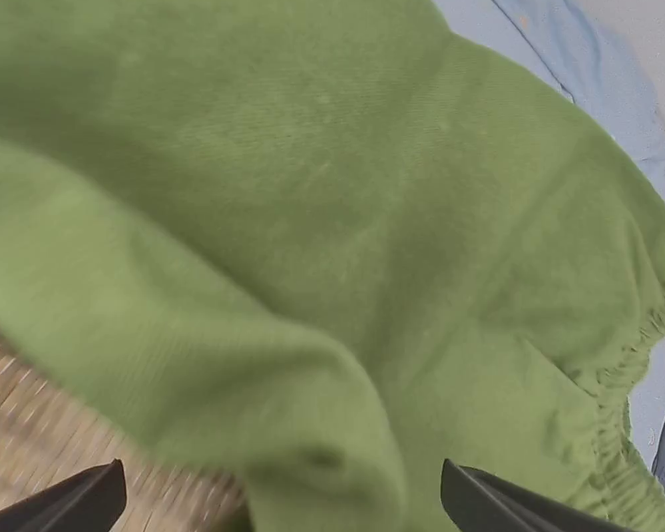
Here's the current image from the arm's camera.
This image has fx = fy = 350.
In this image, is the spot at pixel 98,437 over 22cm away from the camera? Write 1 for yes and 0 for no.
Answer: 0
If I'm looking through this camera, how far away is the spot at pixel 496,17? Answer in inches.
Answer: 14.1in
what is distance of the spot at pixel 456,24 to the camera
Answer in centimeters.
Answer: 29.7cm
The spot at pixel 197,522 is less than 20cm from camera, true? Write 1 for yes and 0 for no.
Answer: 1
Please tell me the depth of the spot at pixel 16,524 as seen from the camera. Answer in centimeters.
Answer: 3.8cm
